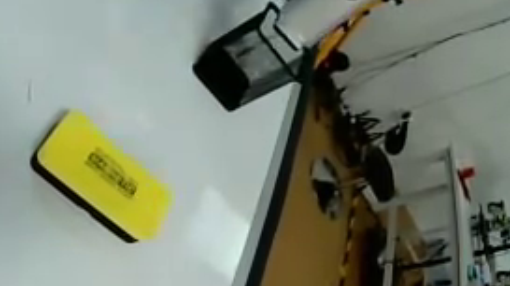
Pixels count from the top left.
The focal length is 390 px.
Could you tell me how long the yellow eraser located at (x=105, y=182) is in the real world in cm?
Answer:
Estimated 11.1 centimetres.
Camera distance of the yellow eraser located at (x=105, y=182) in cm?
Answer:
It's roughly 29.0 centimetres from the lens.
